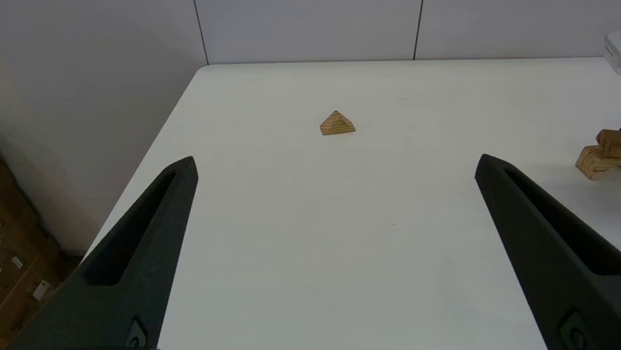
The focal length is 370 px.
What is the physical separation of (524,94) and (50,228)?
52.08 inches

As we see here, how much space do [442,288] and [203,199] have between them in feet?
0.888

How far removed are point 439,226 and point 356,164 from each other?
0.441ft

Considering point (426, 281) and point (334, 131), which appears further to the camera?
point (334, 131)

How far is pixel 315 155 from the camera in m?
0.488

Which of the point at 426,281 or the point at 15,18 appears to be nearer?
the point at 426,281

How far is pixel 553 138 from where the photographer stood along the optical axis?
0.502m

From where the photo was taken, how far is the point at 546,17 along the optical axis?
2.172 feet

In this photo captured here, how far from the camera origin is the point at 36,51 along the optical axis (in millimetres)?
738

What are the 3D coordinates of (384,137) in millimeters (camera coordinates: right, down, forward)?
(103, -51, 515)

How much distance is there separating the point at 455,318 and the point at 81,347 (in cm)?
30.7

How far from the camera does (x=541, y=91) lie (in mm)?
605

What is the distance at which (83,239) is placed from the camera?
1188 millimetres

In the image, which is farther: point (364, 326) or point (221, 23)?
point (221, 23)

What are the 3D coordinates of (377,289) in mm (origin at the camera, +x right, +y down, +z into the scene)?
(60, 102, 330)

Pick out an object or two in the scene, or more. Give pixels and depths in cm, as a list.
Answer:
- arched block [594,164]: 42.2 cm

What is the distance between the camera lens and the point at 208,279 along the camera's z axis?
1.125 feet

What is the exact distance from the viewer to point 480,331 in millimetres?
295
